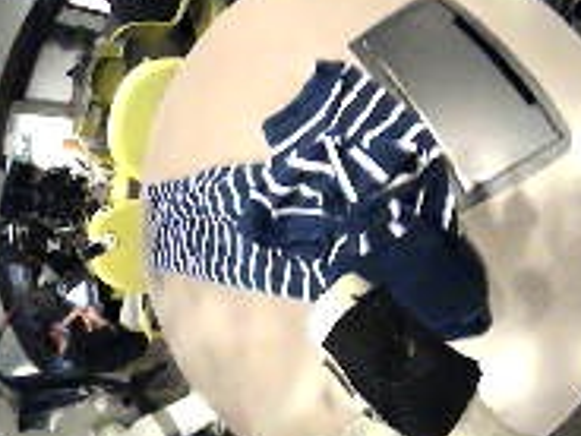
1. Which of these is closer to the viewer: pixel <345, 418> or pixel <191, 162>?
pixel <345, 418>
2. Say the depth of pixel <358, 203>. Use centimeters. Digits only.
17.7
3. From the camera, how far is pixel <449, 45>? Use centimeters. Digits only.
17.4
4. Roughly how much farther back than pixel <279, 77> is pixel <168, 172>? Use centimeters. Digits only.
18.5
5. What's the distance from my viewpoint to pixel <257, 342>? Use centimeters. Digits only.
32.7
6. How far is it from pixel <168, 172> over to pixel <345, 418>? Use centimeters. Digits only.
54.4
7. Quick check: how far is pixel <358, 203> from pixel <449, 45>? Use centimeters. Digits only.
19.4
